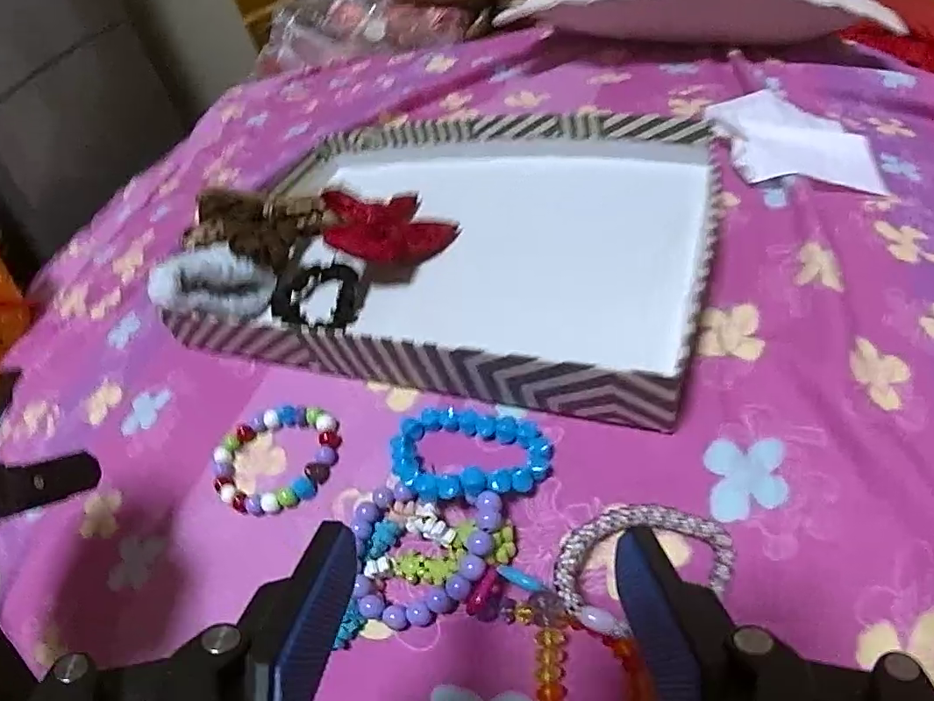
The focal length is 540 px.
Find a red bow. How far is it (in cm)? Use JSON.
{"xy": [374, 232], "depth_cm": 31.3}
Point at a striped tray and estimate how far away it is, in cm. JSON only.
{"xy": [633, 398], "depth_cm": 19.8}
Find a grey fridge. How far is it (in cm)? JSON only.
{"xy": [53, 132], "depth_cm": 89.3}
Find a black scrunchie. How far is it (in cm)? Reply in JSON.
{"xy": [287, 304], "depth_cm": 31.4}
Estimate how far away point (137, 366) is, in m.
0.347
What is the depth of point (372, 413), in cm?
25.8
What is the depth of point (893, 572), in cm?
14.5
